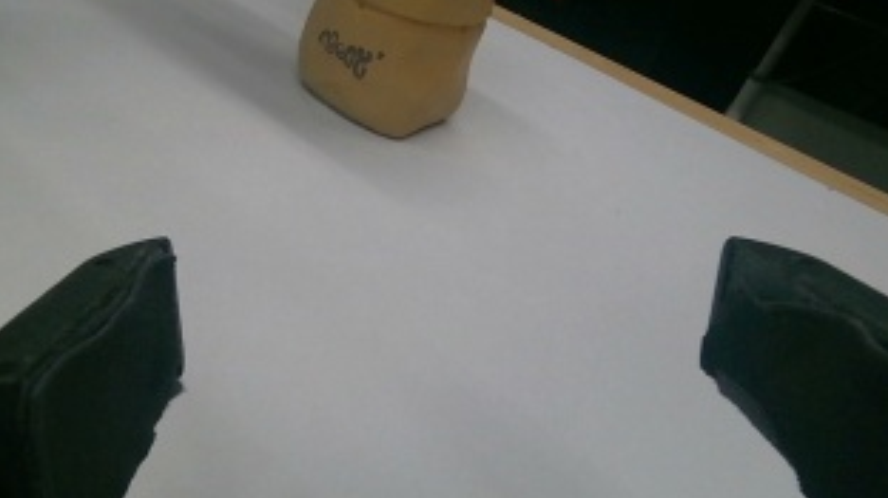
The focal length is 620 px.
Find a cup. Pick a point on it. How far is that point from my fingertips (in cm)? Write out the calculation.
Where the fingertips would meet: at (440, 260), depth ≈ 11.2 cm
Cup: at (394, 32), depth ≈ 26.6 cm
Ahead = object depth - fingertip depth = 26.6 - 11.2 = 15.4 cm
Right of the fingertips ≈ -0.8 cm
Down from the fingertips ≈ -8.9 cm
Total distance = sqrt(ahead^2 + right^2 + down^2) = sqrt(15.4^2 + (-0.8)^2 + (-8.9)^2) = 17.8 cm
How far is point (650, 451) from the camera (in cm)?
18.5
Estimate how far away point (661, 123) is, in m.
0.388
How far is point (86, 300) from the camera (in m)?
0.073
